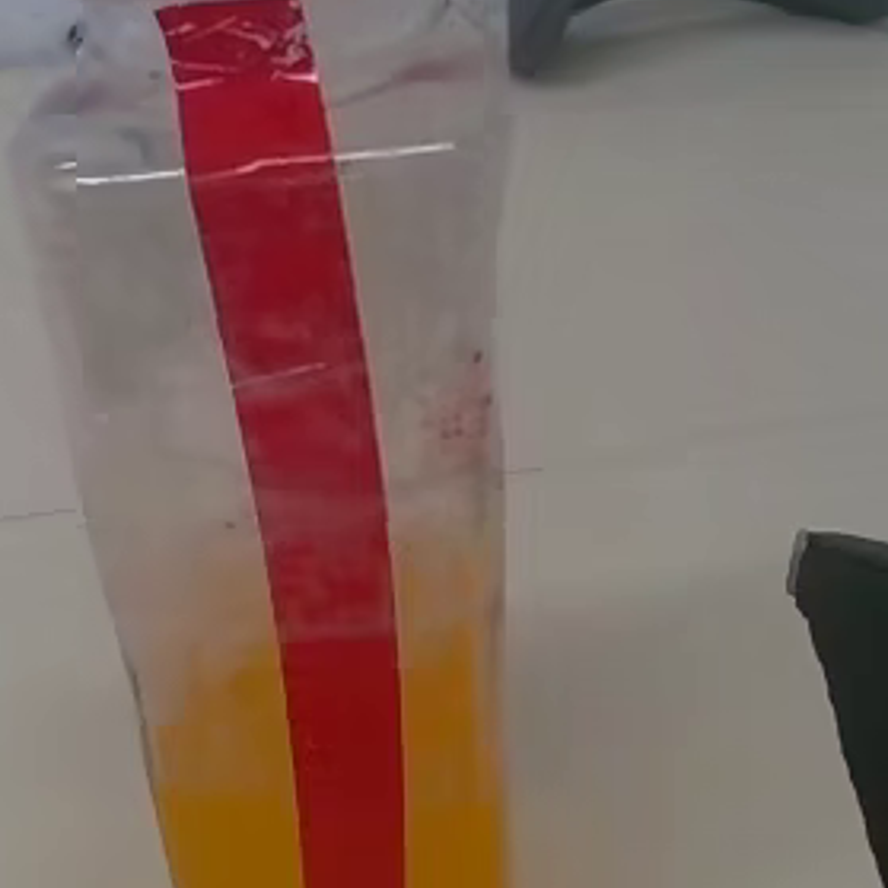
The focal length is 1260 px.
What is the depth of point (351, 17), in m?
0.11
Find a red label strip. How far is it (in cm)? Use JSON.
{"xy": [256, 122], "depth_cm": 11.0}
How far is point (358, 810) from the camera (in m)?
0.15
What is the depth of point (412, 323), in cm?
12.1
